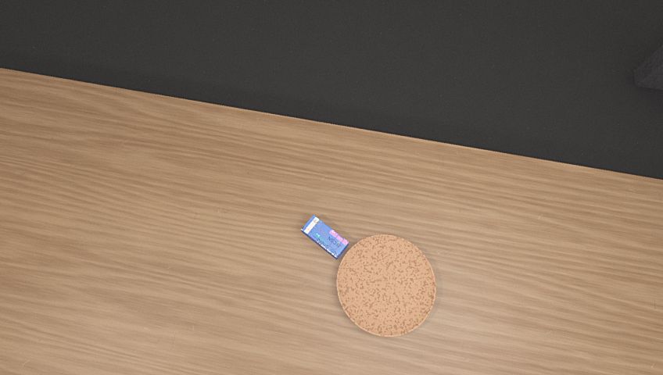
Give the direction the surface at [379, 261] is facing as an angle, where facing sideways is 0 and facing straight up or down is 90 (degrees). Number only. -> 90
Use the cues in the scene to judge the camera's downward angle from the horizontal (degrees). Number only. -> 69
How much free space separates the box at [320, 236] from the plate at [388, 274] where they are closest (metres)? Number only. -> 0.006
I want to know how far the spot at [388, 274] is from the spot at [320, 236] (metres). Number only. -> 0.108
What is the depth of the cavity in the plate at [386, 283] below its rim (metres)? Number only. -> 0.008
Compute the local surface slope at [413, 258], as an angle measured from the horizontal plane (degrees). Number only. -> 21
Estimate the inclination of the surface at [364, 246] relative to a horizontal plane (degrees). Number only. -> 24
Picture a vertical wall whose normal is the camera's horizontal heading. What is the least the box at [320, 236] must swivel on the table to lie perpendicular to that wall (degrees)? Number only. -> 52
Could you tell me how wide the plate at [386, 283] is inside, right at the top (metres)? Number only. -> 0.132
